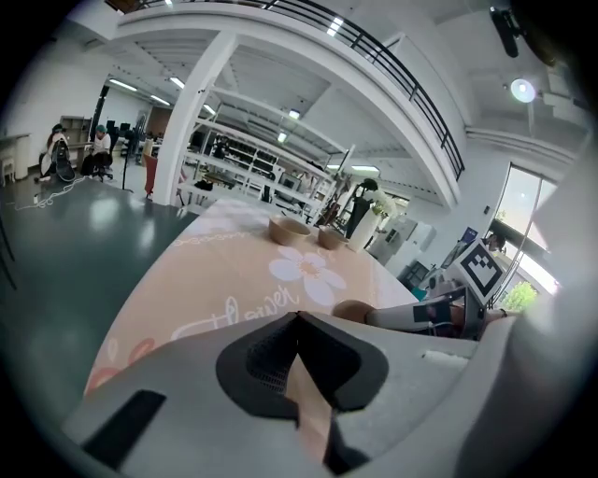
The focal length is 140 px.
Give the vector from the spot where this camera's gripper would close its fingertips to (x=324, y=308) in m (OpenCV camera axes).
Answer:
(0.037, 0.057, 0.100)

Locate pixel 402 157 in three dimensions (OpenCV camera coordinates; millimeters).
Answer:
(2130, -1667, 2213)

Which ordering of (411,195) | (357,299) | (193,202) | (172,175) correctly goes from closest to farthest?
1. (357,299)
2. (172,175)
3. (193,202)
4. (411,195)

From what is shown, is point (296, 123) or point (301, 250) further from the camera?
point (296, 123)

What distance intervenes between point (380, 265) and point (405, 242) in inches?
139.40

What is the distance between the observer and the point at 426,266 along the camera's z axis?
2771 mm

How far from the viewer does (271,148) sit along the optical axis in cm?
145.8

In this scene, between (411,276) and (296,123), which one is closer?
(296,123)

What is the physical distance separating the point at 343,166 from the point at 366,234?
155.0 cm

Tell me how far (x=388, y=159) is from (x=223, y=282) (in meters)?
3.781

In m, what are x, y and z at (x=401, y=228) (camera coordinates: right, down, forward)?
(2.889, -0.321, 3.367)

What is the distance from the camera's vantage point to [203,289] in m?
0.148

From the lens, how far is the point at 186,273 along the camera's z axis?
15.4 centimetres

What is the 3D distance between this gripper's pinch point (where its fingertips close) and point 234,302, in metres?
0.097

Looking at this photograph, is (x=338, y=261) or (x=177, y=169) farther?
(x=177, y=169)

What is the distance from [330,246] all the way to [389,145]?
3.373 meters

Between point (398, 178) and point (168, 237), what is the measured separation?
5299 millimetres

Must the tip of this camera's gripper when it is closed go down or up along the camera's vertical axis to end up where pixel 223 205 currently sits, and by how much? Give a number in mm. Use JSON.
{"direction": "up", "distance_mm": 159}

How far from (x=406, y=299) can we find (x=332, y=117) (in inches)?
139.85

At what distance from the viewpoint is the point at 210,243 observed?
0.228 meters

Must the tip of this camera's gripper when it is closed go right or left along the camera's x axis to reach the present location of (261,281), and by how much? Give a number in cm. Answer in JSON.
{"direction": "left", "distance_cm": 6.1}

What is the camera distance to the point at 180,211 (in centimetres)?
150.1

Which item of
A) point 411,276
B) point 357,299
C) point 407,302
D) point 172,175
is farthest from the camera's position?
point 411,276

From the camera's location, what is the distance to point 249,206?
505 millimetres

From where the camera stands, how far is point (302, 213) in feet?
8.208

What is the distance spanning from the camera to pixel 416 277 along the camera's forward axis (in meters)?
2.915

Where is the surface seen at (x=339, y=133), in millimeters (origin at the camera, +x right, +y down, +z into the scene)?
(1094, -2708, 2992)
